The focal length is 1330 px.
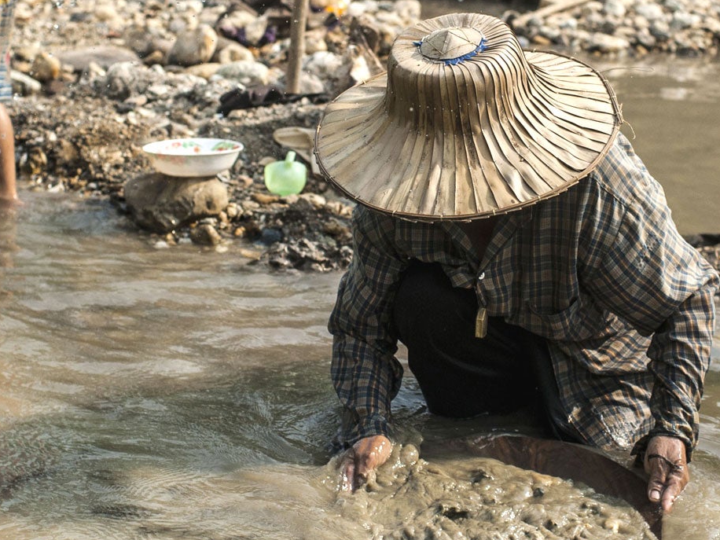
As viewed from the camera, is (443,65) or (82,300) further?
(82,300)

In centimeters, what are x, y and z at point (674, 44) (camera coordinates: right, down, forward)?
(189, -135, 780)

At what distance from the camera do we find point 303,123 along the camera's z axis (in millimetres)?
4956

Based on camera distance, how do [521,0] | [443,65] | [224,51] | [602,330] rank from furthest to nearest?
[521,0] → [224,51] → [602,330] → [443,65]

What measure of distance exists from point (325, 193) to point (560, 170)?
2452mm

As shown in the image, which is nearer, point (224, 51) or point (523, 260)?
point (523, 260)

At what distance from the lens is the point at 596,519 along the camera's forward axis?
2.52 metres

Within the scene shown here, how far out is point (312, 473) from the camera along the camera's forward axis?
9.00 ft

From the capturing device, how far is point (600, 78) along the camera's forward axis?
241 centimetres

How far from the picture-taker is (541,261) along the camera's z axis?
2.44 metres

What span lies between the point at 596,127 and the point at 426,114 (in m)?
0.30

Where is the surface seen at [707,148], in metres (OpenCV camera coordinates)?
(1.55, -0.54, 5.82)

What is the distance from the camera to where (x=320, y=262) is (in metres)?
4.18

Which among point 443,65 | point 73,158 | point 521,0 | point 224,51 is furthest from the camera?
point 521,0

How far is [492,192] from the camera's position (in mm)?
2145

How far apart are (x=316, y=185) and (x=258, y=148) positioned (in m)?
0.38

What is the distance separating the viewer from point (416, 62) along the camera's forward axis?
2.20 meters

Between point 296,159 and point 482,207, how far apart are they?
2.49m

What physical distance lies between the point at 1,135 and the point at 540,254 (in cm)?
253

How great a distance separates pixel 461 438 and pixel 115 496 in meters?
0.70

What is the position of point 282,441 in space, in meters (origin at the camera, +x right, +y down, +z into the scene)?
(-0.17, 0.37, 2.97)

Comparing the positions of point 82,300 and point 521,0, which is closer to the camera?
point 82,300

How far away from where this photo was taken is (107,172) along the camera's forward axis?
4888 mm
